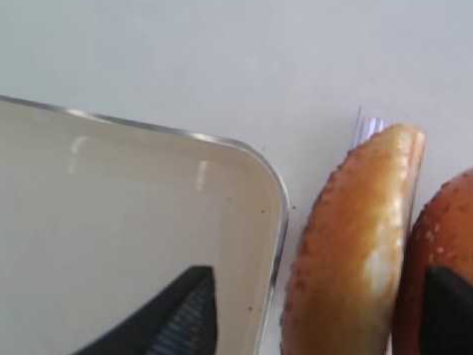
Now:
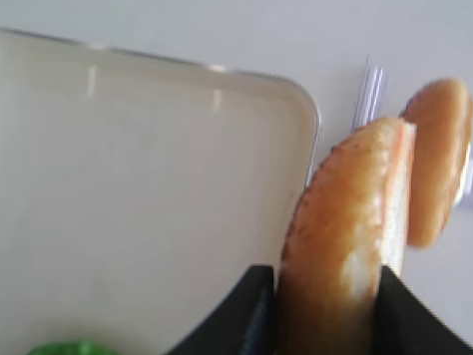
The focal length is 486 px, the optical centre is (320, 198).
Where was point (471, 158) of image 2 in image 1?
out of view
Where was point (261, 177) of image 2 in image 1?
hidden
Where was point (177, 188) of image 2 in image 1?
[80, 297]
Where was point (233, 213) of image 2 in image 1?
hidden
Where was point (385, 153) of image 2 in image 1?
moved
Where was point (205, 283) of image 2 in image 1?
out of view
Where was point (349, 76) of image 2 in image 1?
[331, 134]
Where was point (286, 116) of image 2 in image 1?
[239, 192]
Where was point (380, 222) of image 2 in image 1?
moved
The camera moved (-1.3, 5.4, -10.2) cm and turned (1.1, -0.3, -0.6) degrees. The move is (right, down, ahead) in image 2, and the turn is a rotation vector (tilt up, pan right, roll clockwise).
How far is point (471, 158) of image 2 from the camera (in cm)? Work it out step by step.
Match in image 1: out of view, so can't triangulate
Estimated depth ≈ 30.0 cm
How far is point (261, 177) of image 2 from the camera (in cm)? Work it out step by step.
Match in image 1: hidden, so can't triangulate
Estimated depth ≈ 31.8 cm
